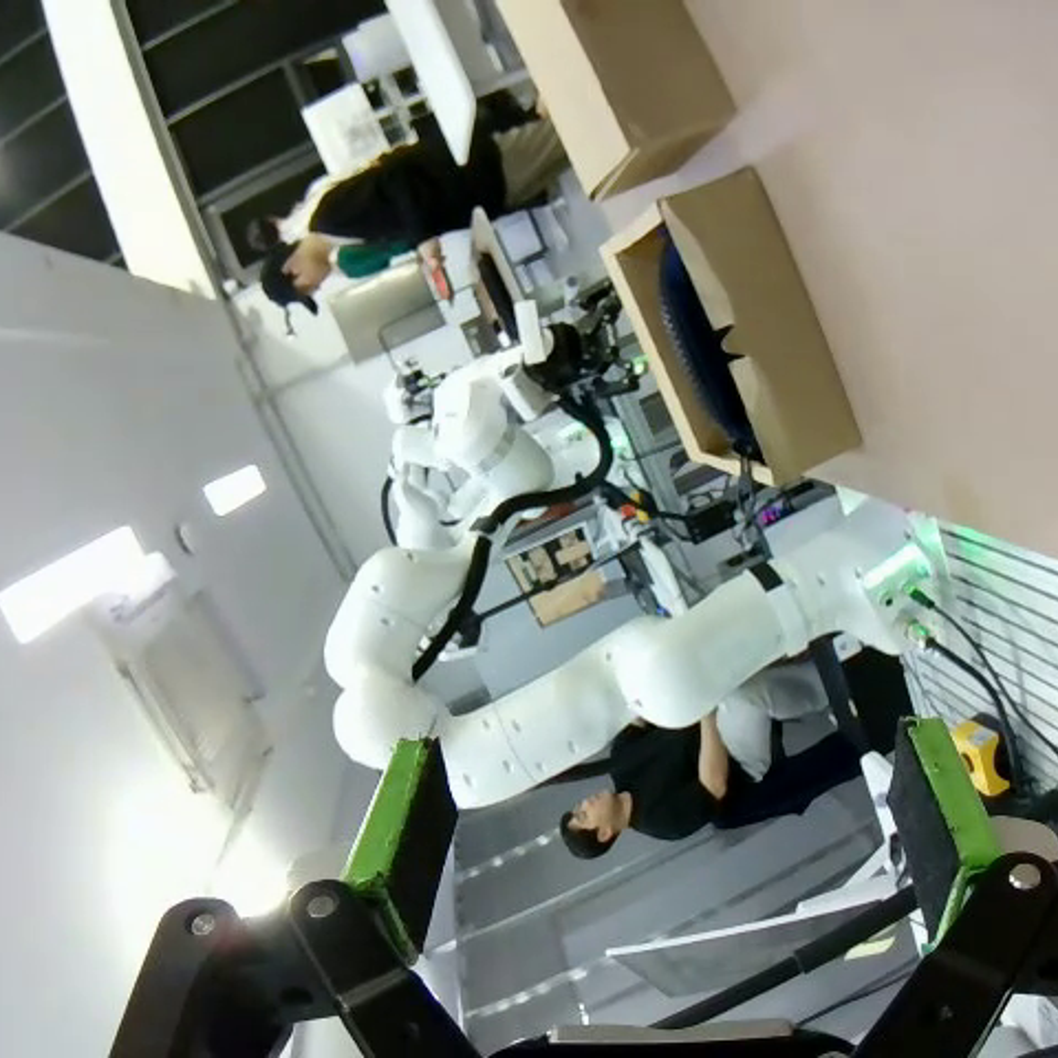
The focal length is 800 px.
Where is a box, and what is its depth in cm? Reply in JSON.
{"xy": [721, 221], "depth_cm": 57.1}
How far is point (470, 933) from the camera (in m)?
3.997
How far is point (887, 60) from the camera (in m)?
0.365
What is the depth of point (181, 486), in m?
3.672
